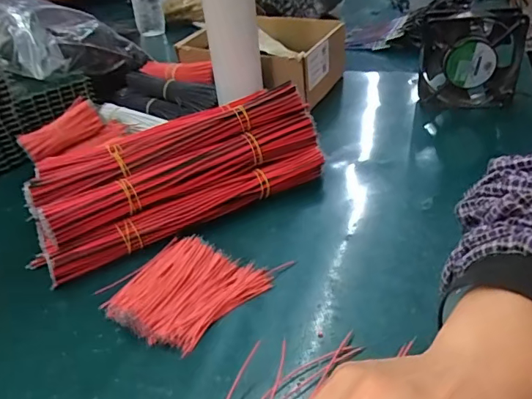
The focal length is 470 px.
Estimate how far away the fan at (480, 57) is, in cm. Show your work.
Endpoints: (420, 54), (524, 54)
Actual size: about 13.6 cm
Apparent size = 524 - 420 = 104 px
Distance from the camera = focal length * actual size / apparent size = 470 * 13.6 / 104 = 61.5 cm
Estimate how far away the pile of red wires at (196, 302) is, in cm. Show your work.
Endpoints: (101, 308), (292, 262)
Actual size: about 16.5 cm
Apparent size = sqrt((292 - 101)^2 + (308 - 262)^2) = 196 px
Distance from the camera = focal length * actual size / apparent size = 470 * 16.5 / 196 = 39.6 cm
